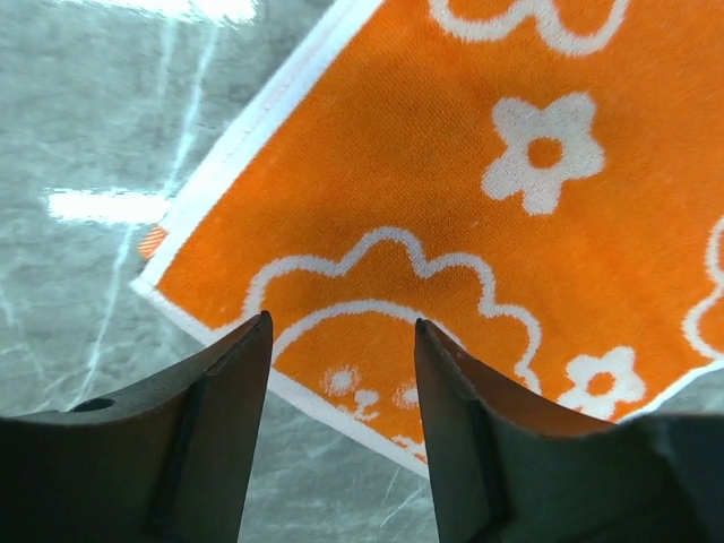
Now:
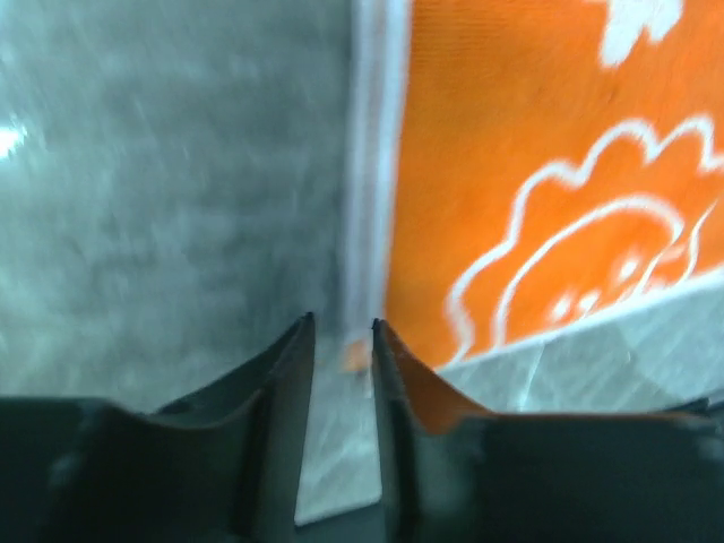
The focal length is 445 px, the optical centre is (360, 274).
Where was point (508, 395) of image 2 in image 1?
hidden
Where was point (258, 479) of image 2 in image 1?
on the gripper
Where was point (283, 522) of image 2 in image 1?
on the gripper
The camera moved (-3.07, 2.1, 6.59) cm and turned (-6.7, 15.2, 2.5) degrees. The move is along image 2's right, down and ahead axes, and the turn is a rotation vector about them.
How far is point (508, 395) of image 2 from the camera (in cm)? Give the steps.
Match in image 1: hidden, so can't triangulate
Depth by eye ≈ 24.7 cm
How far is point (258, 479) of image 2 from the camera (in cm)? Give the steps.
Match in image 1: it moves with the camera, so can't triangulate
Depth by eye ≈ 7.2 cm
